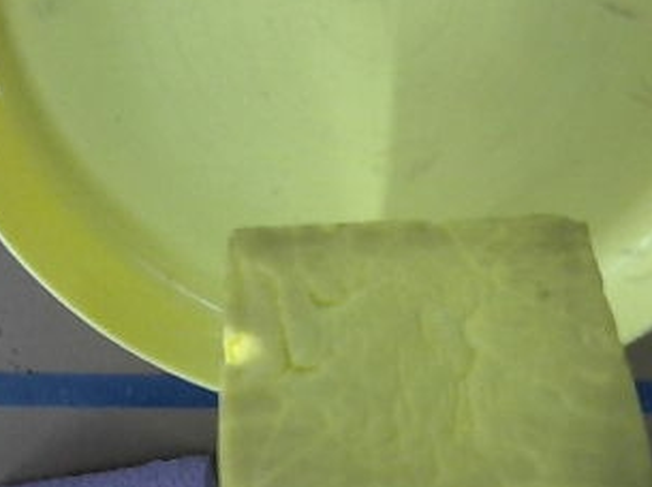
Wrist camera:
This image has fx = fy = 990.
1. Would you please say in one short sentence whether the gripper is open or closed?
I can't tell, because no gripper jaws can be clearly made out in the photo.
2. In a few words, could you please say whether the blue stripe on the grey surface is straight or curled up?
Straight and flat
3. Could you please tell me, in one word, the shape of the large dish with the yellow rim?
Round
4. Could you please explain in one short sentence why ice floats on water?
Ice floats because it is less dense than liquid water.
5. What's the z-distance of the yellow block at (422, 389) from the camera?
139mm.
